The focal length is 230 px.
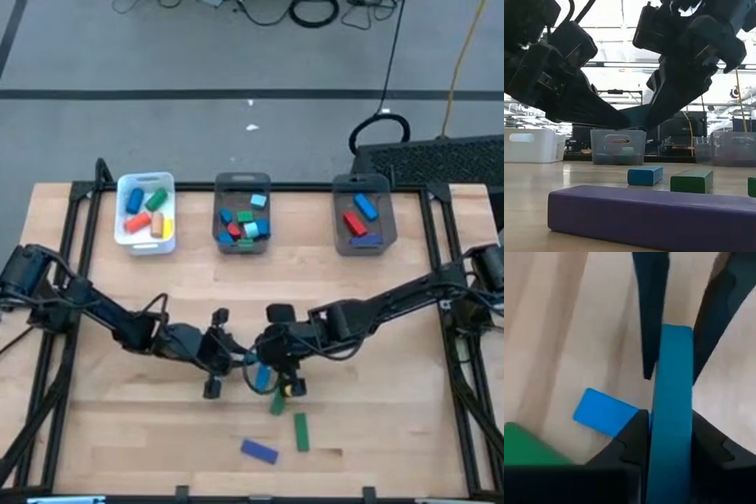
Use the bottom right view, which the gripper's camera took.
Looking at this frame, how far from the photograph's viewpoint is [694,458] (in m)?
0.073

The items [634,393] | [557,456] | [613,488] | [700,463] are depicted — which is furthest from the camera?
[634,393]

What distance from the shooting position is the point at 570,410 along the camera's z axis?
6.66 inches

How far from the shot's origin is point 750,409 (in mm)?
164

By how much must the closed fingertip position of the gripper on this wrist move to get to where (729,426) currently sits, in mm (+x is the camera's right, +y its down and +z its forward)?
(57, 16, 53)

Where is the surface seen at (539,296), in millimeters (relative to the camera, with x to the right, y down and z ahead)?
(-77, -69, 196)

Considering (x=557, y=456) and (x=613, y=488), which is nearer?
(x=613, y=488)

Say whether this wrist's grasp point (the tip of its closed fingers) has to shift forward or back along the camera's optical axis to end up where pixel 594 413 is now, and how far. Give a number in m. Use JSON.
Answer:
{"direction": "forward", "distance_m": 0.045}

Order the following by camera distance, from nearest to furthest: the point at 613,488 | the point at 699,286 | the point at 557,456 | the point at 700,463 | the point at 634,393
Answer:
1. the point at 613,488
2. the point at 700,463
3. the point at 557,456
4. the point at 634,393
5. the point at 699,286

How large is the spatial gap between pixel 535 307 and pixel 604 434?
120 mm

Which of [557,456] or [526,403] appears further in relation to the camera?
[526,403]

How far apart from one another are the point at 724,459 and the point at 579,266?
0.655ft

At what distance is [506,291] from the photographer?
19.8 cm

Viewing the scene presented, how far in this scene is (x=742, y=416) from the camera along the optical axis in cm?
16.3

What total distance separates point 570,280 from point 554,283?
1.4cm

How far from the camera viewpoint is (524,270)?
0.667 ft

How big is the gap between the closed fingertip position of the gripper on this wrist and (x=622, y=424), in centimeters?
4.9

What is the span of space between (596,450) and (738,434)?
10.2 cm

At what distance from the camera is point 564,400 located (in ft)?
0.562

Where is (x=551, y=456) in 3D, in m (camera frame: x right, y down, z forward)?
(-0.050, 0.050, 0.148)

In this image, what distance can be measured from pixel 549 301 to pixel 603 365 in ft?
0.241

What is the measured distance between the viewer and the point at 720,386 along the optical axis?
6.67 inches

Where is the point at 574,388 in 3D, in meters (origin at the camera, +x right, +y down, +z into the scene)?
(-0.041, 0.008, 0.173)

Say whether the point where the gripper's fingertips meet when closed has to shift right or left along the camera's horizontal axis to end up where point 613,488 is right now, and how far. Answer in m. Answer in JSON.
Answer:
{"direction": "left", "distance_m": 0.019}

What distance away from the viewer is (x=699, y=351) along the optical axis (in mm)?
110

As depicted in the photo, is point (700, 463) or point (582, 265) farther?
point (582, 265)

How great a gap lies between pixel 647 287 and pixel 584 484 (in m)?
0.085
